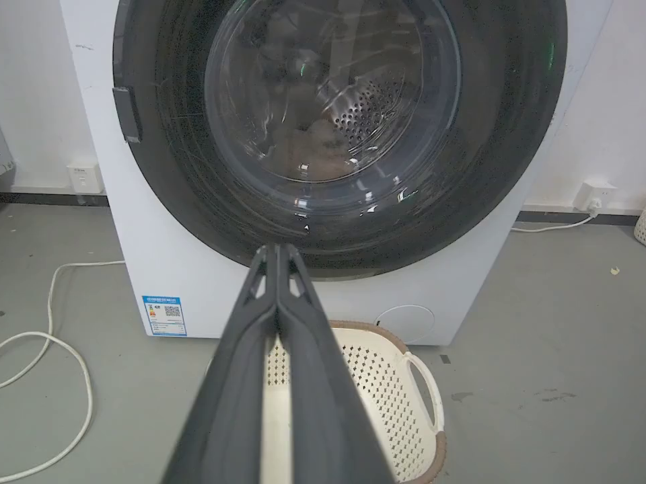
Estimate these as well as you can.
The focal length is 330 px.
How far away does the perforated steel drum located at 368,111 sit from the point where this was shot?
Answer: About 0.443 m
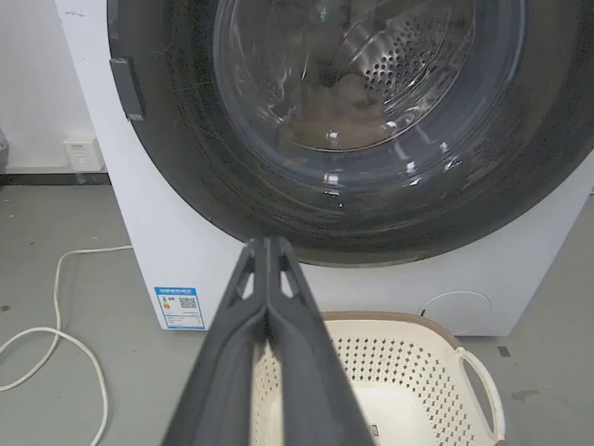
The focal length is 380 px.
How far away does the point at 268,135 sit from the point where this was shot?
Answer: About 0.467 m
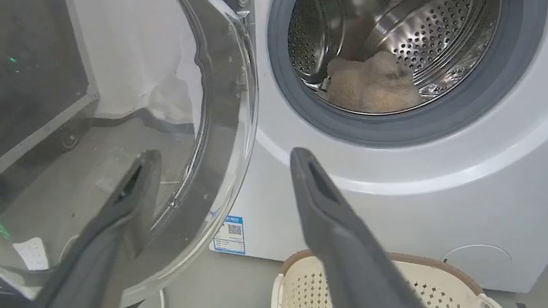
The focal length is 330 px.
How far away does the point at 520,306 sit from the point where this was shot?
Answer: About 0.660 m
